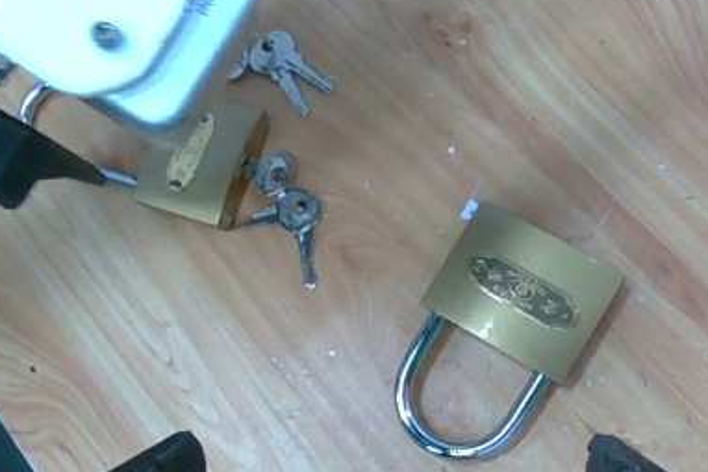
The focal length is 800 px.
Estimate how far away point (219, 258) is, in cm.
36.0
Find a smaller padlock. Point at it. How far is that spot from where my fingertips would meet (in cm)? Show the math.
Where the fingertips would meet: at (394, 457), depth ≈ 14.9 cm
Smaller padlock: at (189, 171), depth ≈ 35.3 cm
Forward = object depth − fingertip depth = 35.3 − 14.9 = 20.4 cm
Right of the fingertips ≈ -9.9 cm
Down from the fingertips ≈ -10.0 cm
Distance = √(forward² + right² + down²) = √(20.4² + (-9.9)² + (-10.0)²) = 24.8 cm
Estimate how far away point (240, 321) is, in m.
0.353
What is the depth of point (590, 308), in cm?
31.2
